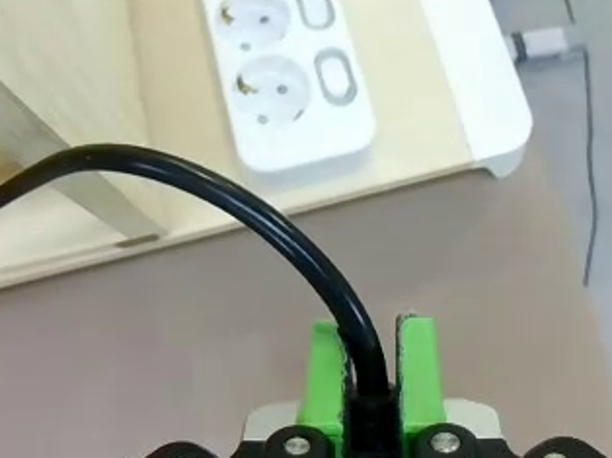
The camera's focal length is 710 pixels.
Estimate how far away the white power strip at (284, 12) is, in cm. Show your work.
Physical size: about 6.8 cm
Endpoints: (209, 31), (338, 0)
Apparent size = sqrt((338 - 209)^2 + (31 - 0)^2) = 133 px
Distance = focal length * physical size / apparent size = 710 * 6.8 / 133 = 36.3 cm
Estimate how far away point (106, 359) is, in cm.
38.7
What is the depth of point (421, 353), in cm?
13.6
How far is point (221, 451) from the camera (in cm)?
37.8
